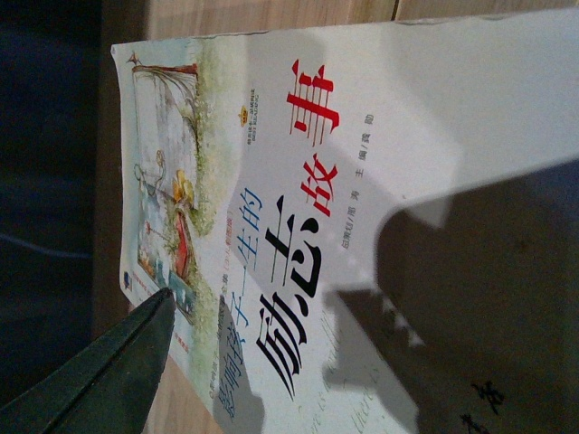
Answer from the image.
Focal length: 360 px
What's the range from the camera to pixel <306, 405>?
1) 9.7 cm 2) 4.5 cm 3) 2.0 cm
1
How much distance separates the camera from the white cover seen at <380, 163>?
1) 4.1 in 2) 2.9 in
2
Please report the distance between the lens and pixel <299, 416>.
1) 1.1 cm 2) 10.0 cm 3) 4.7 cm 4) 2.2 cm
2
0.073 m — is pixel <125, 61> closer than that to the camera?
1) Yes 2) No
2
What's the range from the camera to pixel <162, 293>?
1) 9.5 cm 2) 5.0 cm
1
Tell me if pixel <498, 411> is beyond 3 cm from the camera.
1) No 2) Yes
2
